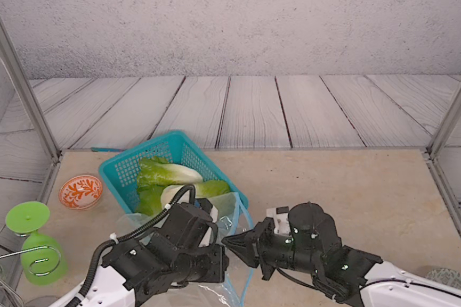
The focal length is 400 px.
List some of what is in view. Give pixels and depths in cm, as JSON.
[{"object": "green plastic goblet", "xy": [43, 261], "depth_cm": 68.0}, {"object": "orange patterned bowl", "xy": [82, 191], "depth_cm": 111.1}]
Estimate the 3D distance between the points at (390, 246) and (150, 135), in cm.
75.1
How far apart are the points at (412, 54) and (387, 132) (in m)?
0.268
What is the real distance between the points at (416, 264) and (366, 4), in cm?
63.6
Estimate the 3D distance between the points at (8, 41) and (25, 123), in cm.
23.2
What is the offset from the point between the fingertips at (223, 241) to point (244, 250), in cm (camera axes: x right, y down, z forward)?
3.8, 0.6, -6.7
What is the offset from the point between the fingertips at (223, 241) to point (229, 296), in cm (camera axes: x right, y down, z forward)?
1.2, 10.5, -0.3
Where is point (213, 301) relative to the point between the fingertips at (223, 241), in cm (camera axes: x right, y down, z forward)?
-1.8, 11.7, 0.2
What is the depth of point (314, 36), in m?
0.999
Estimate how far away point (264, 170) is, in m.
1.189
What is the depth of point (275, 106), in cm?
115.7
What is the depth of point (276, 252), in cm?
68.6
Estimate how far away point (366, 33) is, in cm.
98.9
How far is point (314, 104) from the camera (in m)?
1.156
